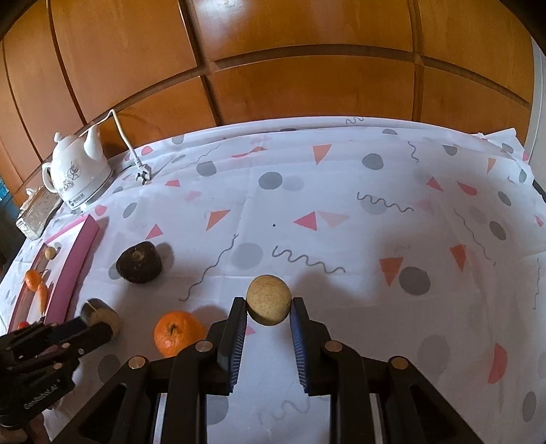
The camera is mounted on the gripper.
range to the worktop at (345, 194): 25 cm
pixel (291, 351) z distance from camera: 14 cm
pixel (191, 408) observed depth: 4 cm
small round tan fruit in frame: 1
